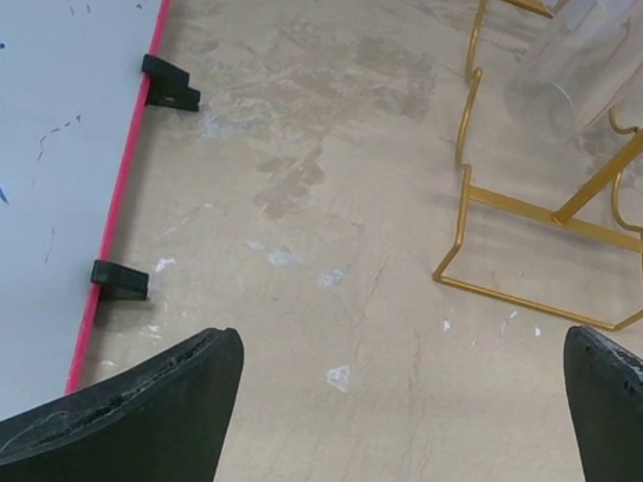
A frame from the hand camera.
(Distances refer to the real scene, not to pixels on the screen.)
(1) distance point [525, 118] and point [163, 88]
Solution: approx. 0.301 m
(2) distance from point [253, 416] to point [374, 303]?
Solution: approx. 0.107 m
(3) If I'm looking through this camera, how far away is point [436, 249]?
Solution: approx. 0.439 m
(4) What depth would a depth sensor at the camera report for point [363, 274]?
Solution: approx. 0.421 m
(5) Out of point [374, 303] and point [614, 413], which is closer in?
Solution: point [614, 413]
(6) Depth estimate for point [525, 118], please.
Solution: approx. 0.517 m
